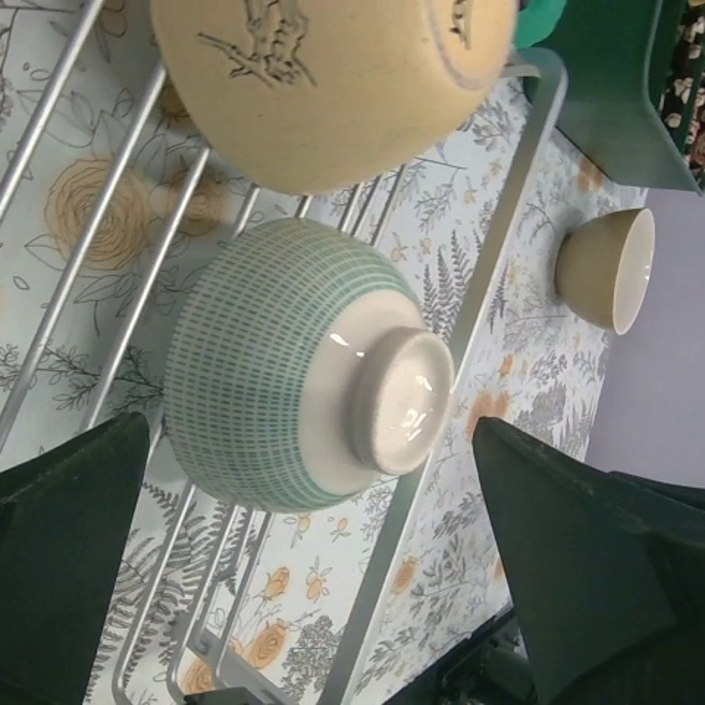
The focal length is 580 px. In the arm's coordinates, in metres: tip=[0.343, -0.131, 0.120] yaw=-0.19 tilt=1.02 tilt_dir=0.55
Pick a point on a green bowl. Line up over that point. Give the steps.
Green bowl: pixel (297, 389)
Where the gripper would land: (279, 417)
Error right in the image ≈ 0.005 m
Error up in the image ≈ 0.007 m
Image right, in the arm's axes = (cos(yaw), sin(yaw)) = (cos(-0.19), sin(-0.19)) = (0.982, -0.189)
Image up, in the arm's axes = (-sin(yaw), cos(yaw)) = (0.189, 0.982)
Move = error right × image right + error up × image up = 0.005 × (0.982, -0.189) + 0.007 × (0.189, 0.982) = (0.006, 0.006) m
Goal = tip + move = (0.343, -0.131) + (0.006, 0.006) = (0.349, -0.125) m
Length of the move = √(0.006² + 0.006²) = 0.008 m
Lined up already (within 0.02 m)? 0.008 < 0.02, so yes
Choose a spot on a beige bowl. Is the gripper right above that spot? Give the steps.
Beige bowl: pixel (326, 81)
Where the gripper would land: (279, 417)
Error right in the image ≈ 0.016 m
Error up in the image ≈ 0.086 m
Image right, in the arm's axes = (cos(yaw), sin(yaw)) = (cos(-0.19), sin(-0.19)) = (0.982, -0.189)
Image up, in the arm's axes = (-sin(yaw), cos(yaw)) = (0.189, 0.982)
Move = error right × image right + error up × image up = 0.016 × (0.982, -0.189) + 0.086 × (0.189, 0.982) = (0.032, 0.081) m
Goal = tip + move = (0.343, -0.131) + (0.032, 0.081) = (0.375, -0.050) m
Length of the move = √(0.032² + 0.081²) = 0.087 m
Lined up (within 0.02 m)? 0.087 ≥ 0.02, so no
